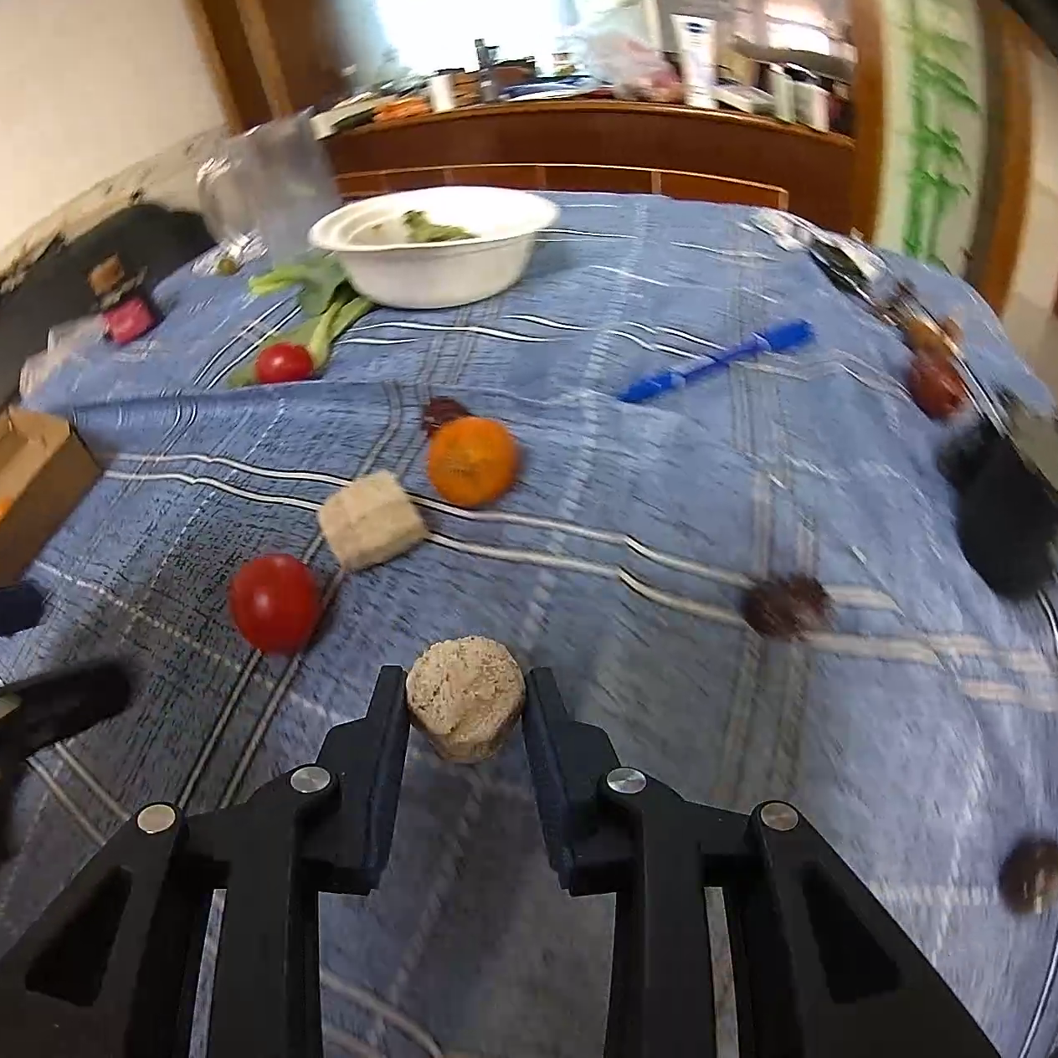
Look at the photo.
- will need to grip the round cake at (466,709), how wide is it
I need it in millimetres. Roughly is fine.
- ~27 millimetres.
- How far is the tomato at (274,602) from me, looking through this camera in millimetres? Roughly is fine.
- ~150 millimetres.
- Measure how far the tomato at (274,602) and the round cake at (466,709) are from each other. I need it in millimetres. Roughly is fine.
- ~74 millimetres.
